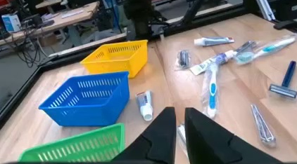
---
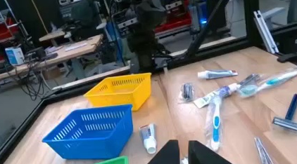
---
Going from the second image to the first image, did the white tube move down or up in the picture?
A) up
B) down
A) up
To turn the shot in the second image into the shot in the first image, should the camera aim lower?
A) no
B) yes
B) yes
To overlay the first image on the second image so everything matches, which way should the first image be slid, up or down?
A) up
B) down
B) down
